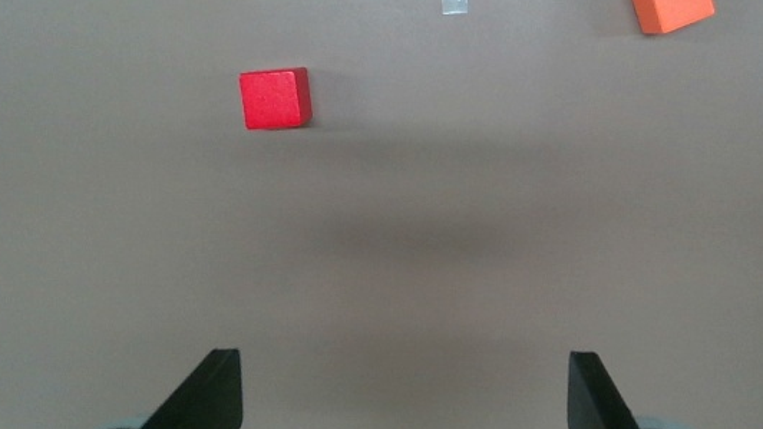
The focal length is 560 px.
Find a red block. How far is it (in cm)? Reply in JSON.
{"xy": [276, 96], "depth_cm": 48.4}
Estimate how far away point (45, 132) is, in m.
0.529
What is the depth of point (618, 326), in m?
0.596
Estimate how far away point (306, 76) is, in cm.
52.2
